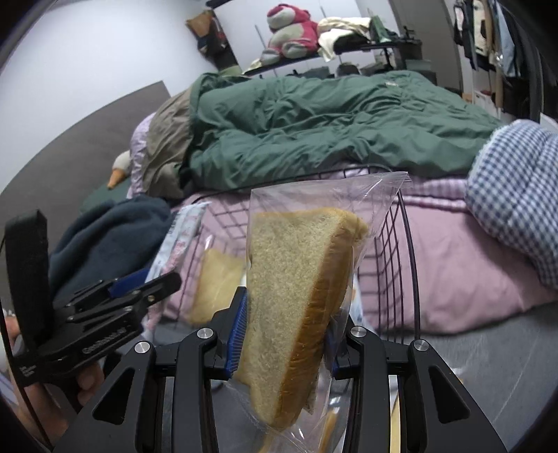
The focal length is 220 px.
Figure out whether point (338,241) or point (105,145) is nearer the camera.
Point (338,241).

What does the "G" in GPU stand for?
Graphics

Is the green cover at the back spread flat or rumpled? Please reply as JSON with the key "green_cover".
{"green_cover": "rumpled"}

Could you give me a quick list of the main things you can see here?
Bread in a clear bag, wire basket, bedding, pillow, plush toy, hanging clothes

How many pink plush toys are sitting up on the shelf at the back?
One

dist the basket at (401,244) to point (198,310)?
291 mm.

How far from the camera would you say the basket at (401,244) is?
267 mm.

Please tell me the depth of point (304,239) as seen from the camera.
89 mm.

